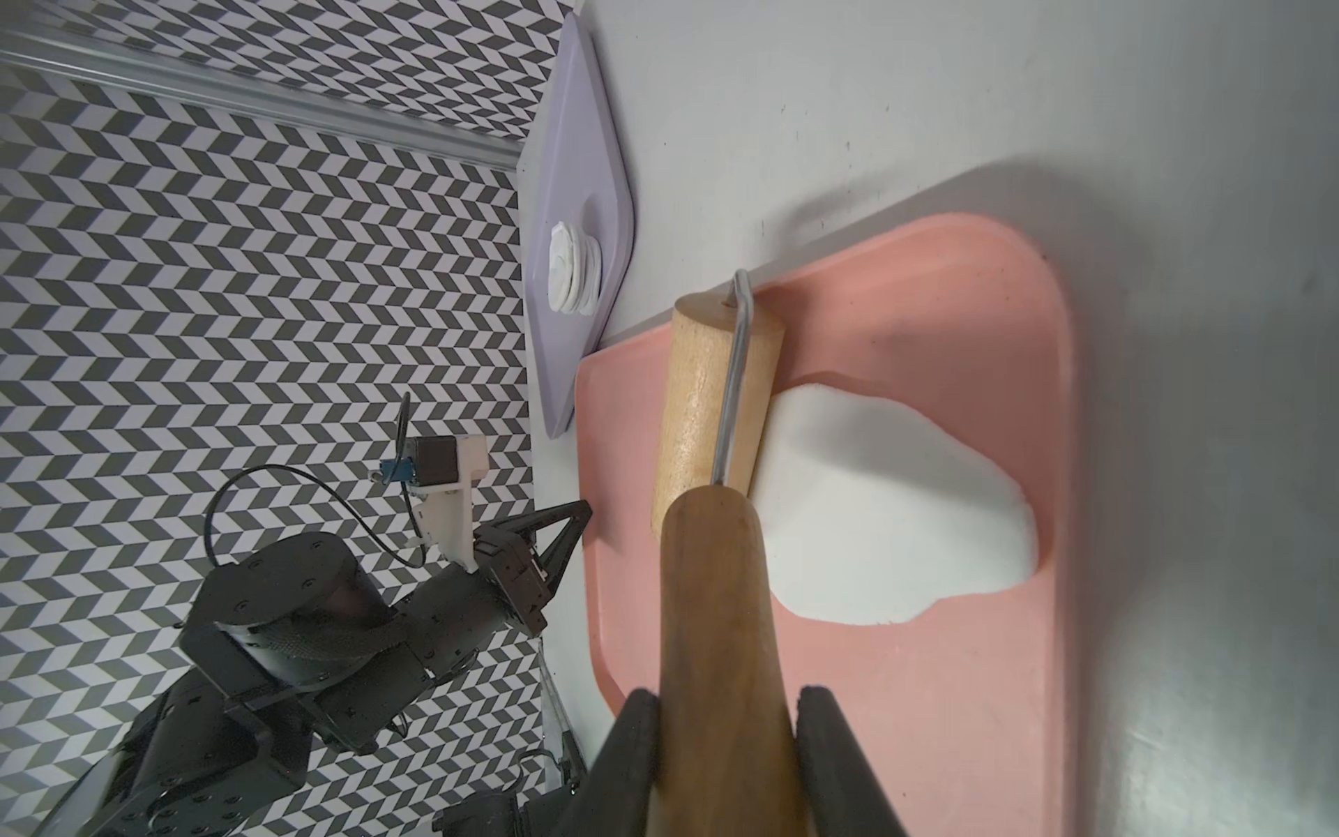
**Question:** Could you tell me whether the dough would fit into a gap 1 inch wide?
**Answer:** nope

**Question:** Guess how far the pink tray is from the lens. (in inches)
**Answer:** Its depth is about 5.5 inches.

**Question:** Let me know the length of the dough. (in inches)
**Answer:** It's 3.9 inches long.

